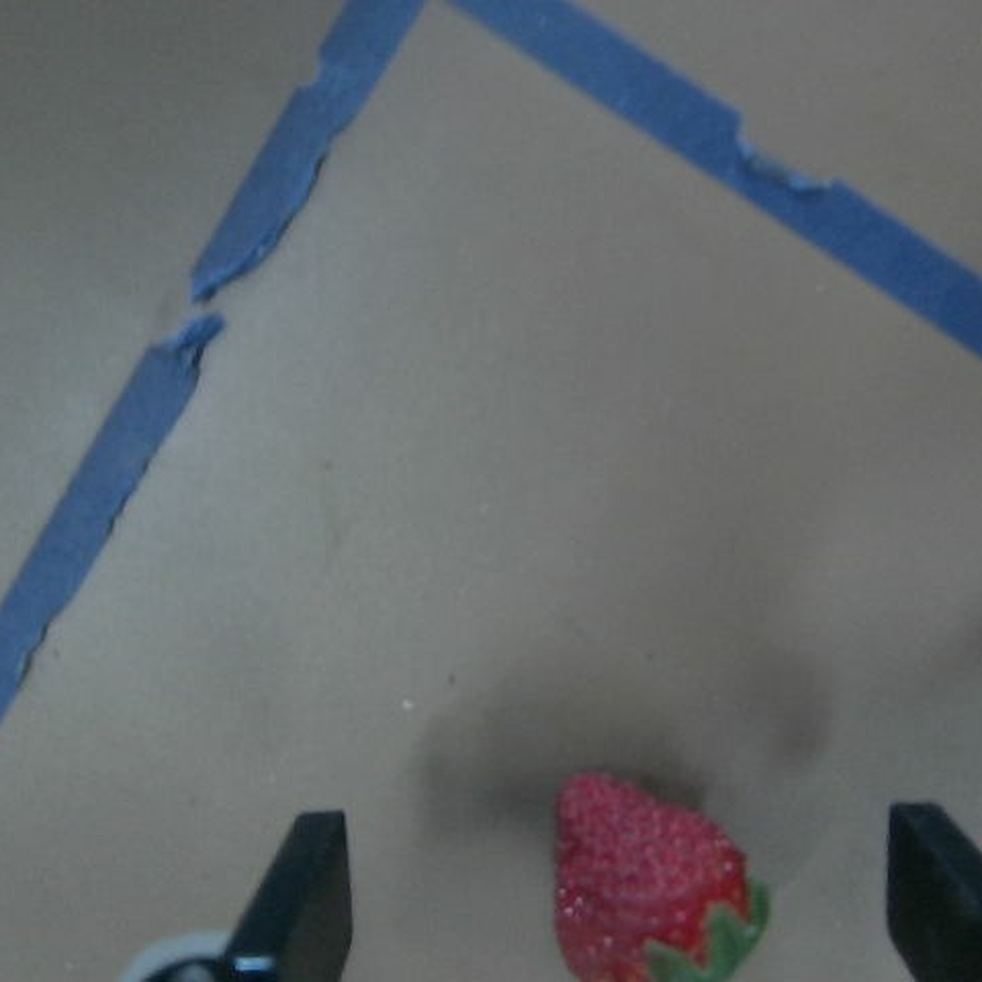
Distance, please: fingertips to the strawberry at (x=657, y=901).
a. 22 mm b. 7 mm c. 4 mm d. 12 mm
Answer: a.
